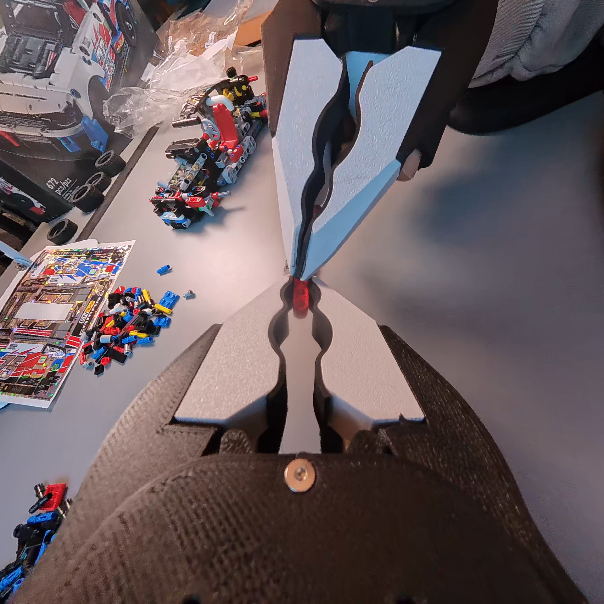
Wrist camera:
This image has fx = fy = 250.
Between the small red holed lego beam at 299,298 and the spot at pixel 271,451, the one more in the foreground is the small red holed lego beam at 299,298.
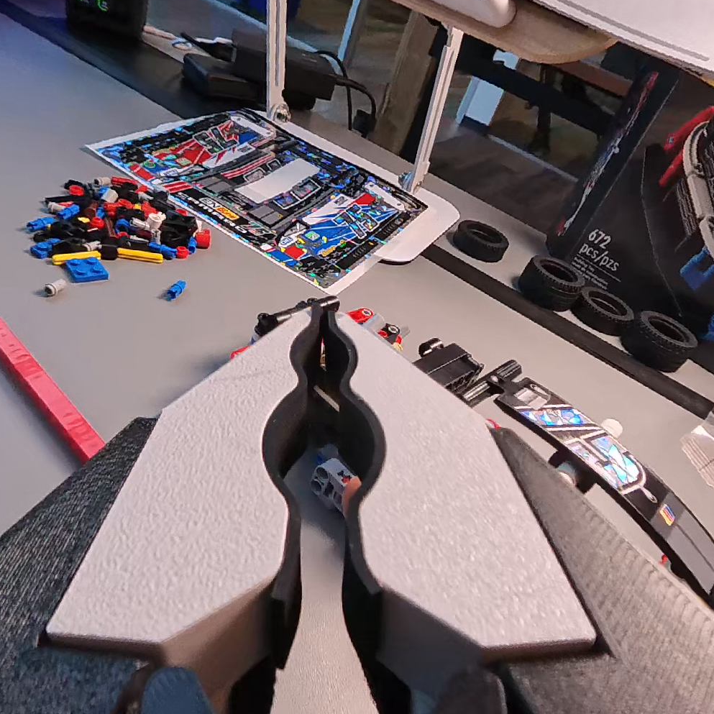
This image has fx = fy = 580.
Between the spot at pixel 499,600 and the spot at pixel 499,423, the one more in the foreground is the spot at pixel 499,600.
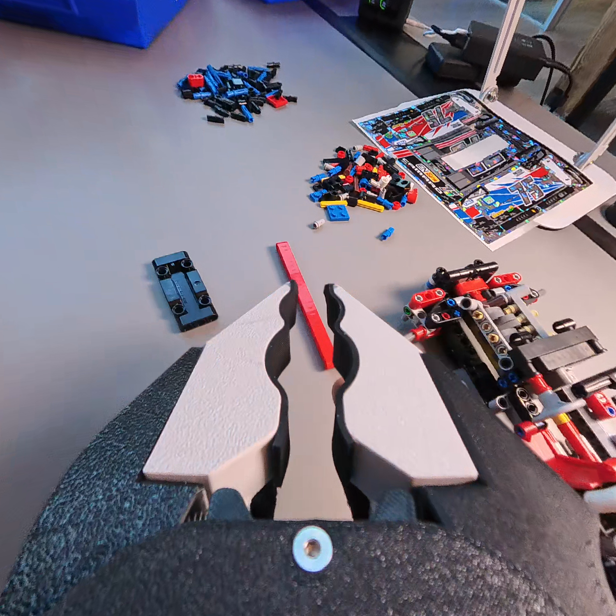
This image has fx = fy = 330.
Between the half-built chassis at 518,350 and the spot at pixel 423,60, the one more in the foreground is the half-built chassis at 518,350.
